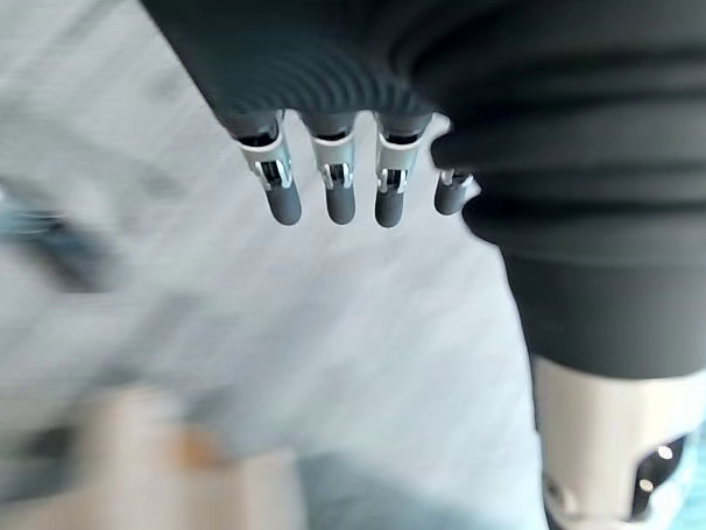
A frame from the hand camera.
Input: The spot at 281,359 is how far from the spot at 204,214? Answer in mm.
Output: ~304 mm
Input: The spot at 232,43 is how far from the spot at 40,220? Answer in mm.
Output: ~579 mm
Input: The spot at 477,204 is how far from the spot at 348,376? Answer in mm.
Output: ~750 mm
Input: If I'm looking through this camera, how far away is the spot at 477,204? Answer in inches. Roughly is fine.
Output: ~3 in
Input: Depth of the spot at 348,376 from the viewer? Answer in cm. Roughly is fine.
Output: ~77 cm
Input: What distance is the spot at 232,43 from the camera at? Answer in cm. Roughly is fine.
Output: ~7 cm
